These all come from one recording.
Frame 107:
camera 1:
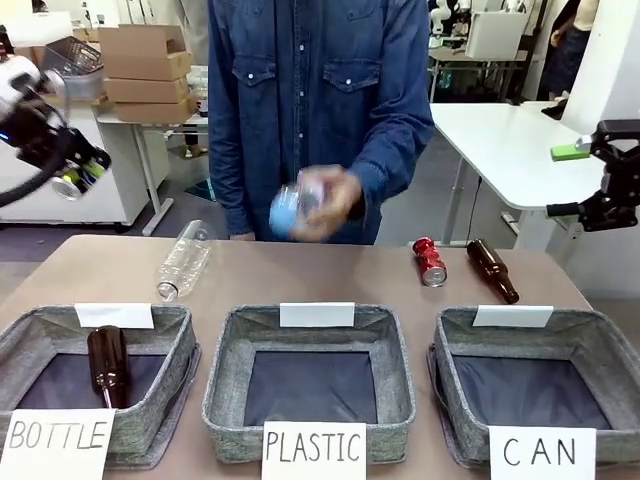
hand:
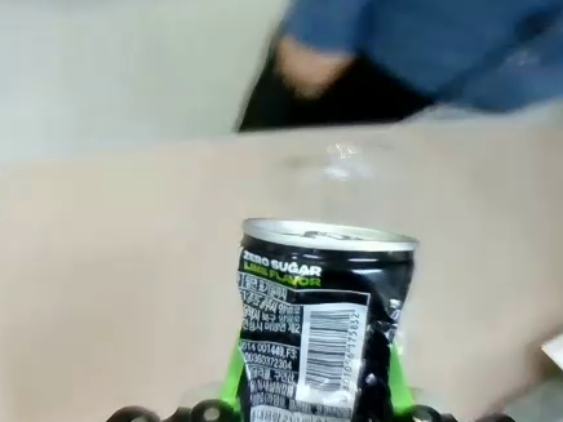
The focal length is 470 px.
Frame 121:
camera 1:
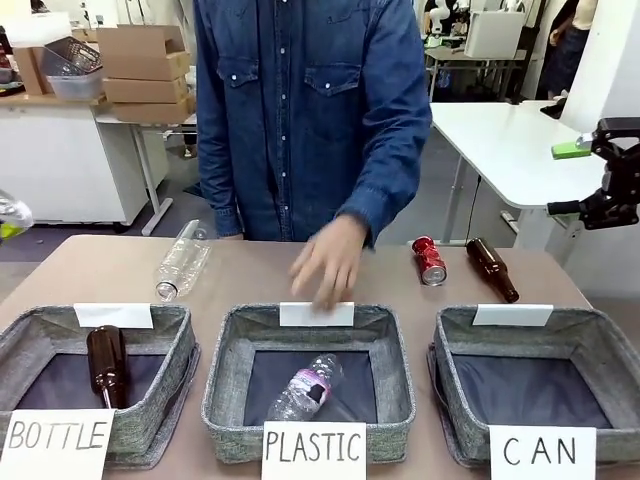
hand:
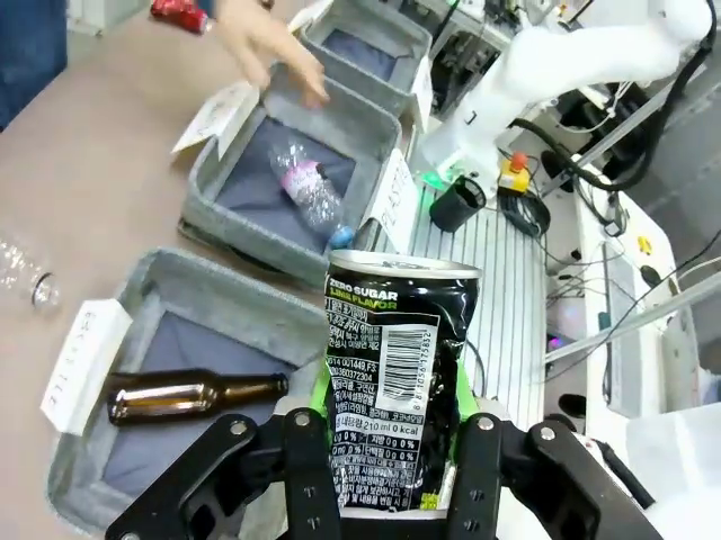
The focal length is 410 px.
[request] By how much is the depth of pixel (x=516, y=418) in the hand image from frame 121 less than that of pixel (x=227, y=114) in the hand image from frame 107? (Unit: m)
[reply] 0.440 metres
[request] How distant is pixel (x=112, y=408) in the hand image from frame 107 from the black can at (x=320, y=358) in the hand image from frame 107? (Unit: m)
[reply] ~0.305 metres
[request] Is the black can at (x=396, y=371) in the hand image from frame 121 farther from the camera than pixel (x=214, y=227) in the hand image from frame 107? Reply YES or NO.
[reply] NO
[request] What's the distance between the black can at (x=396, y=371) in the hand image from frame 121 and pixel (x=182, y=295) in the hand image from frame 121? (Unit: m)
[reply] ~0.372 metres
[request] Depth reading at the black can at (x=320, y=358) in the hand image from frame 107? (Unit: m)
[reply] ~0.121 metres
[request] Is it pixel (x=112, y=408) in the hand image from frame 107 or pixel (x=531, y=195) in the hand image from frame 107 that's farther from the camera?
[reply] pixel (x=531, y=195) in the hand image from frame 107
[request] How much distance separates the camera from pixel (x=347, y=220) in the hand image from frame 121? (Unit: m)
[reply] ~0.565 metres
